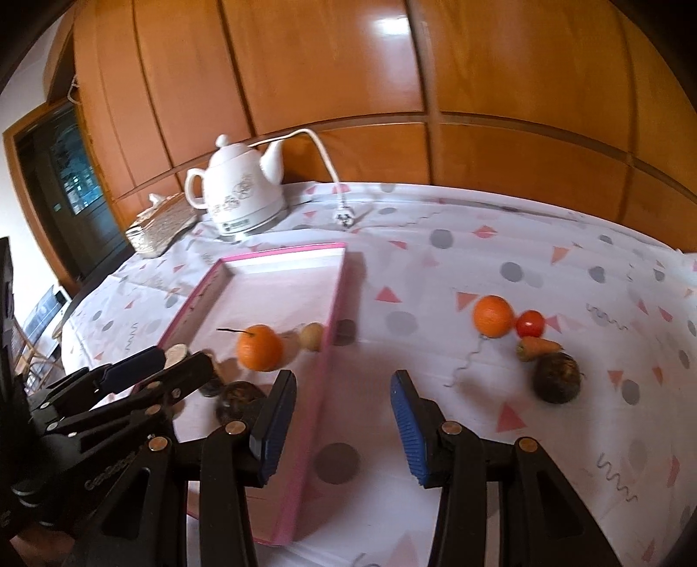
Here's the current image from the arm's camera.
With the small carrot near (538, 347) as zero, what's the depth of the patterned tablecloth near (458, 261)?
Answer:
The gap is 118 mm.
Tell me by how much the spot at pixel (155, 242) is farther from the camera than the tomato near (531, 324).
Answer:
It's 316 mm deeper.
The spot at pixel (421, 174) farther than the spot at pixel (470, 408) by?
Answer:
I'd say 249 mm.
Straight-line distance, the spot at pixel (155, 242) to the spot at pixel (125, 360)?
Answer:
The distance is about 513 mm.
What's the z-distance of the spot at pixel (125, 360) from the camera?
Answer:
133 mm, roughly.
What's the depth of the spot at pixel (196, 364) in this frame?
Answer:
Close to 132 mm.
